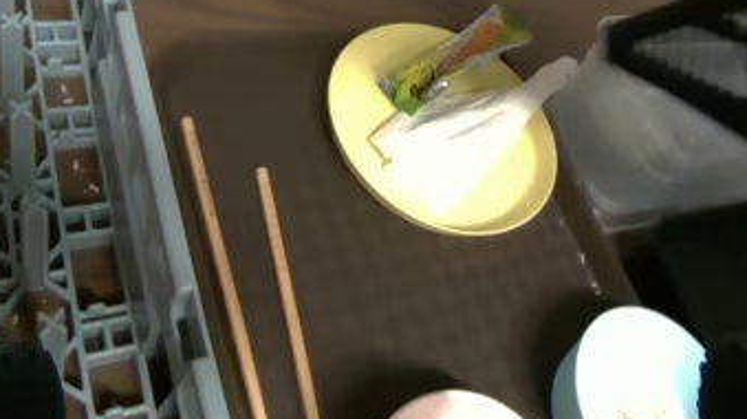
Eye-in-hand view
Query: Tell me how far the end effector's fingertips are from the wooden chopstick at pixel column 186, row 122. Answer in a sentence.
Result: From the fingertips, the distance to the wooden chopstick at pixel column 186, row 122 comes to 38.7 centimetres.
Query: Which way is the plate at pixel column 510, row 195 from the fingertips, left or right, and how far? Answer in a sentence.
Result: Seen from the wrist camera, the plate at pixel column 510, row 195 is offset from the fingertips by 10.3 centimetres to the right.
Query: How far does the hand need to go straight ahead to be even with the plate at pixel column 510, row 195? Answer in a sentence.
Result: Along where the gripper points, the separation between its tips and the plate at pixel column 510, row 195 is 38.3 centimetres.
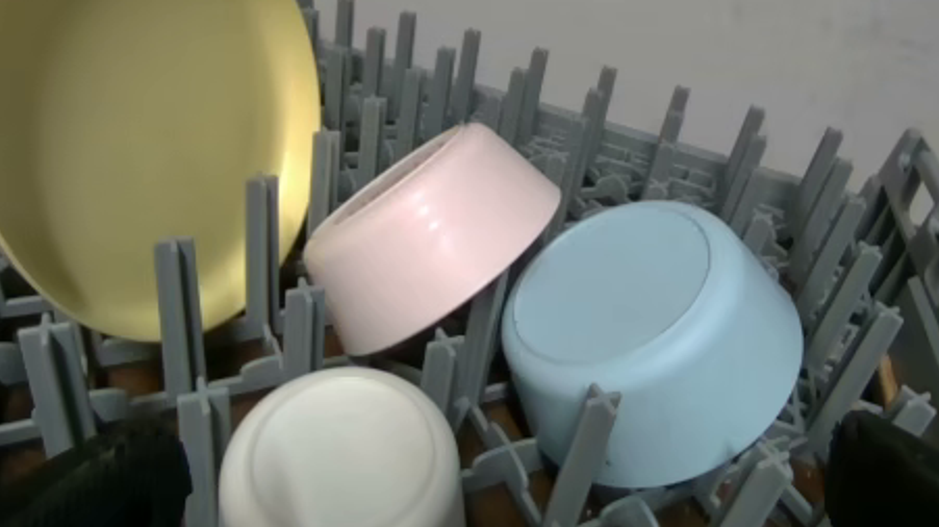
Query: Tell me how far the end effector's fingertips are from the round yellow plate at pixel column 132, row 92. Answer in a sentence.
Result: From the fingertips, the distance to the round yellow plate at pixel column 132, row 92 comes to 24.6 centimetres.
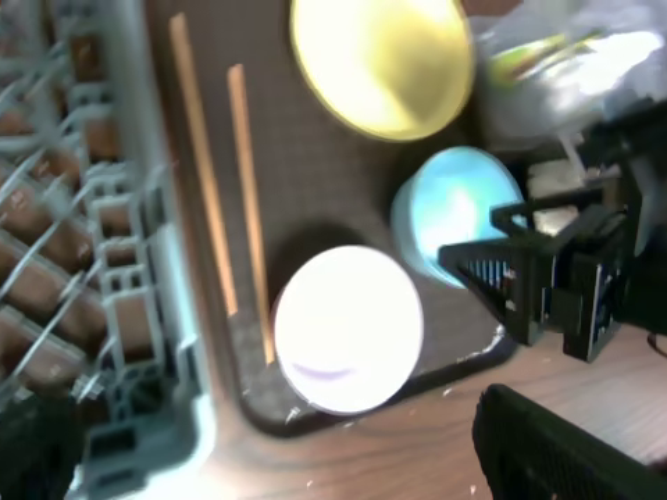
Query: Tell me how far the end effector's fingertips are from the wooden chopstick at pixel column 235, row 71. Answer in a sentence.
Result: From the fingertips, the distance to the wooden chopstick at pixel column 235, row 71 comes to 32.9 centimetres.
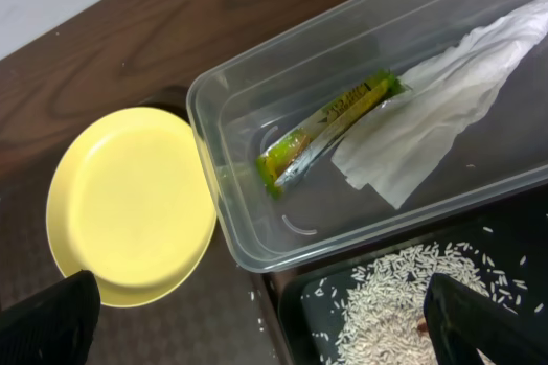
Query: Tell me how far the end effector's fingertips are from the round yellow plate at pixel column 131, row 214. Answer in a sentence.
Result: From the fingertips, the distance to the round yellow plate at pixel column 131, row 214 comes to 26.6 centimetres.
